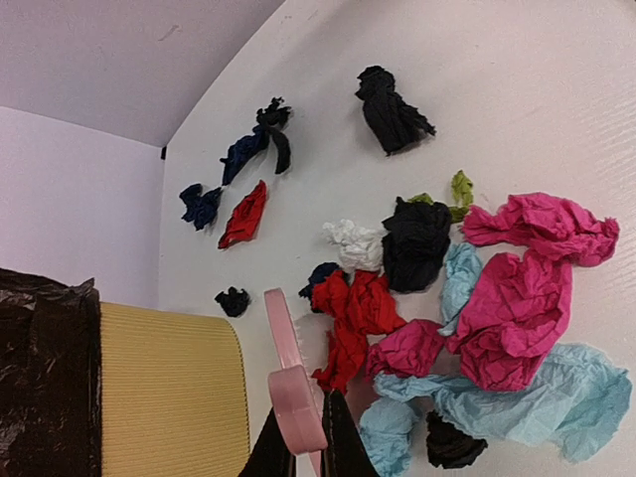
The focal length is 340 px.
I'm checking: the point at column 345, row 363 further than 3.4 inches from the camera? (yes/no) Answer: Yes.
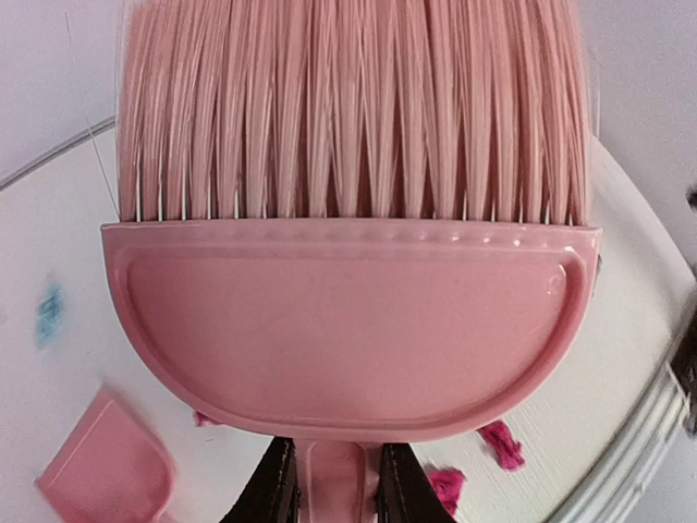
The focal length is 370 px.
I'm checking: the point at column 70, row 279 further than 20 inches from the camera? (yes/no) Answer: No.
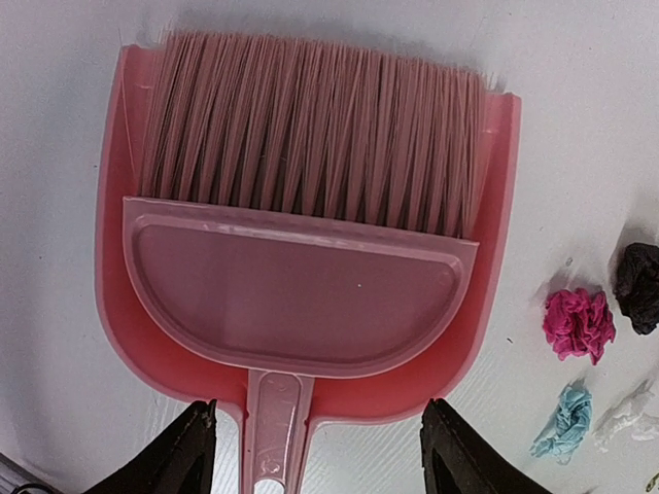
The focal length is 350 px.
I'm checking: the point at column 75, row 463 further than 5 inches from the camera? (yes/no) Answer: Yes.
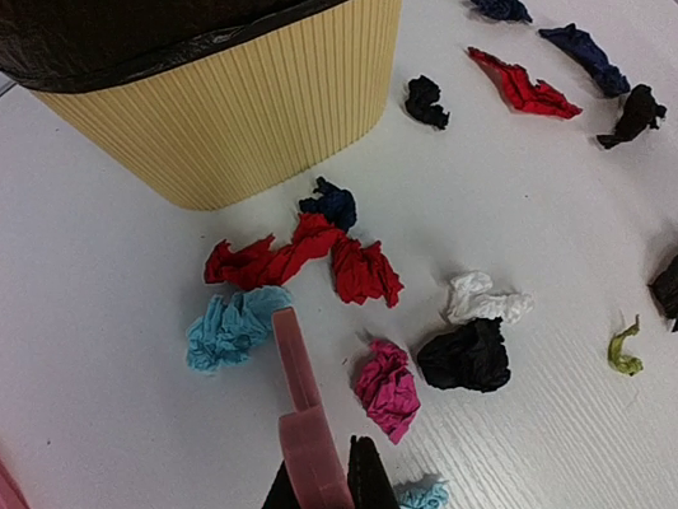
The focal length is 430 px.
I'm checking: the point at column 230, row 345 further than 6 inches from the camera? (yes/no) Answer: Yes.
